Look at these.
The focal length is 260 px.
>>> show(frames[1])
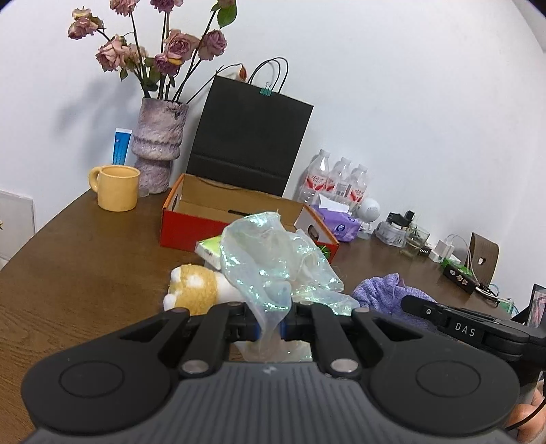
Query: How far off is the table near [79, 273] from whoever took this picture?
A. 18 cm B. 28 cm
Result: B.
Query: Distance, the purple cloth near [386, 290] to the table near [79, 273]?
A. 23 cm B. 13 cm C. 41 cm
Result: C.
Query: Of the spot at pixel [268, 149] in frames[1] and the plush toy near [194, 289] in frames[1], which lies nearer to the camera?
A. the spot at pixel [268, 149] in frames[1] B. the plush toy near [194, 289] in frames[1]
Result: B.
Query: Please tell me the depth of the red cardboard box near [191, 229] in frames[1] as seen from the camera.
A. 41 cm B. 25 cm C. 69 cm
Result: A.
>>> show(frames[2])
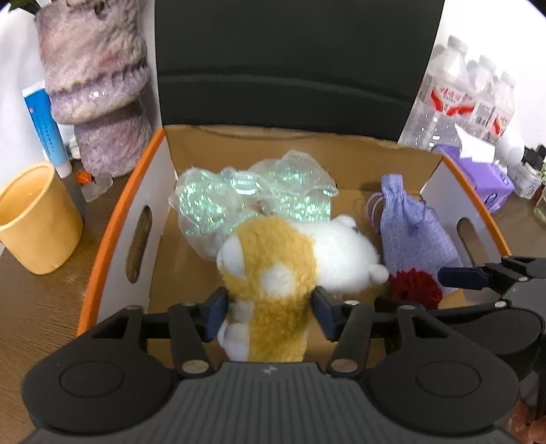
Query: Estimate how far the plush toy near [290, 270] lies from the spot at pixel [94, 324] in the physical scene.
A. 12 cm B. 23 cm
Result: A.
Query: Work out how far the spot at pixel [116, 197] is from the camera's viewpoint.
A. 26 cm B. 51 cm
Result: A.
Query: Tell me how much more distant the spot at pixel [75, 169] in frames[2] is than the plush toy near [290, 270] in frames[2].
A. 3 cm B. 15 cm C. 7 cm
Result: B.
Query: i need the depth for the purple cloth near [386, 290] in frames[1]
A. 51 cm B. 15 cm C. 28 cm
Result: C.
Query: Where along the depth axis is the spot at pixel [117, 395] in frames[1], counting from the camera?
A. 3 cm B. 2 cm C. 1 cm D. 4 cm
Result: D.
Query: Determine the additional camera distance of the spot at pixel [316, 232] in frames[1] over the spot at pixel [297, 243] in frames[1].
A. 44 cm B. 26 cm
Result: A.
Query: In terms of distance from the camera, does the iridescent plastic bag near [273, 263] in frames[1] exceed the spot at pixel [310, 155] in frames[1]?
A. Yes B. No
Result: B.
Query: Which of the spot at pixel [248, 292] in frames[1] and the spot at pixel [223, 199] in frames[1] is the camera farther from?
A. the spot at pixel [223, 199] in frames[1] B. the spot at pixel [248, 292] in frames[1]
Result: A.
